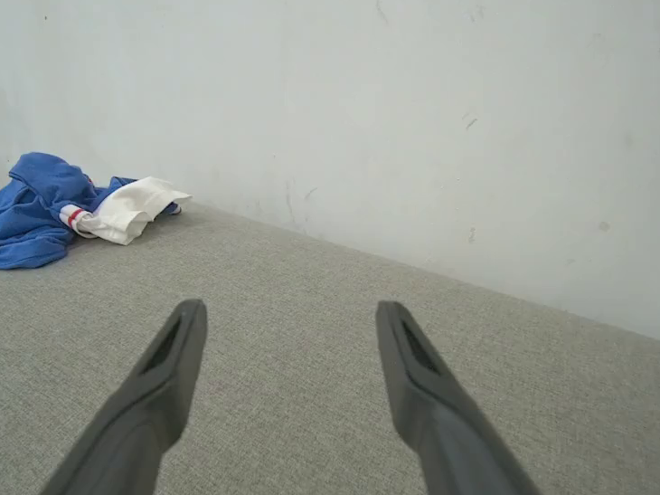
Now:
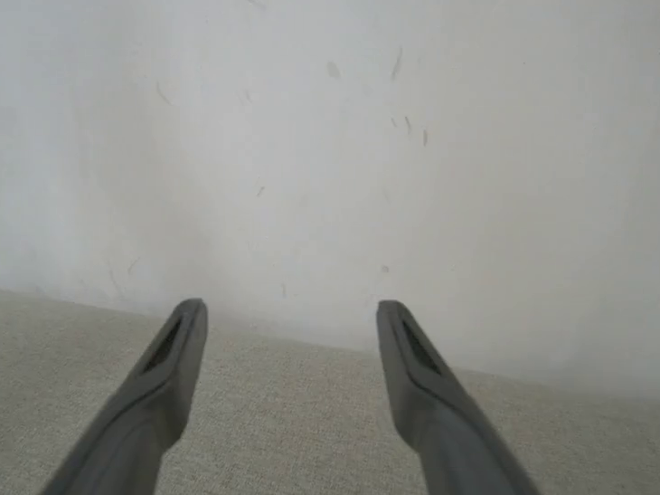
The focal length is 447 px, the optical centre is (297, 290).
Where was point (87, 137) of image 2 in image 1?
[288, 53]
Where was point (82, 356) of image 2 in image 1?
[281, 273]
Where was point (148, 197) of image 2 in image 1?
[341, 122]
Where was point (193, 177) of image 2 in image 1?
[395, 103]
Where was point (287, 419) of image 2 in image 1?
[502, 369]
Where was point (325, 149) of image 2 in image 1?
[562, 80]
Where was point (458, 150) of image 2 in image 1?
out of view
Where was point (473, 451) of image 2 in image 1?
on the gripper
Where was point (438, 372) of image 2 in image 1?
on the gripper
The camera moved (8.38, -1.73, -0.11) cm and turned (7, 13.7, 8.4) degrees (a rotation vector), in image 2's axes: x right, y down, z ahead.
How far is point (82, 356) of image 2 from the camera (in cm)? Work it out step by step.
In image 1: (281, 273)
Lens distortion: small
Corrected for the turn = (281, 273) rotated by (-7, -13.7, -8.4) degrees = (173, 339)
Disparity in x = 173 − 82 = 91 px
Pixels from centre = 173 − 297 = -124 px
Depth = (focal length × move right − pixels from centre × move ahead) / disparity = (447 × 8.38 − (-124) × (-0.11)) / 91 = (3745.86 − 13.64) / 91 = 3732.22 / 91 = 41.0 cm
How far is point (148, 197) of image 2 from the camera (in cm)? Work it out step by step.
In image 1: (341, 122)
Lens distortion: small
Corrected for the turn = (341, 122) rotated by (-7, -13.7, -8.4) degrees = (214, 184)
Disparity in x = 214 − 148 = 66 px
Pixels from centre = 214 − 297 = -83 px
Depth = (focal length × move right − pixels from centre × move ahead) / disparity = (447 × 8.38 − (-83) × (-0.11)) / 66 = (3745.86 − 9.13) / 66 = 3736.73 / 66 = 56.6 cm
